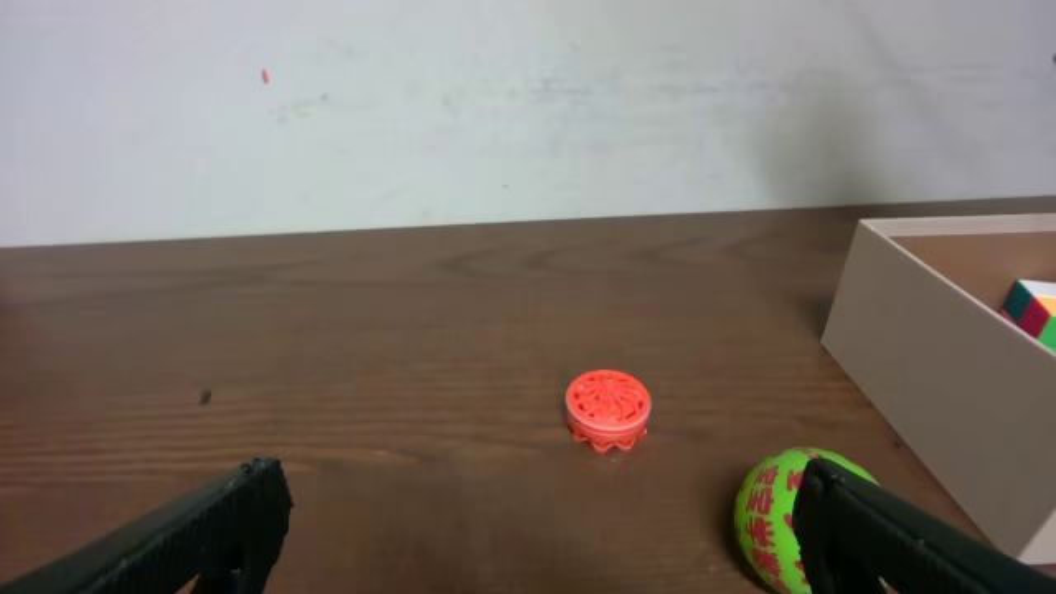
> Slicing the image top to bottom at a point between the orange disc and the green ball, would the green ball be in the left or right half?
Right
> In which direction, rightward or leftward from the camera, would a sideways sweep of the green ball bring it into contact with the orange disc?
Leftward
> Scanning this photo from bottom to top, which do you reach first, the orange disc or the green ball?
The green ball
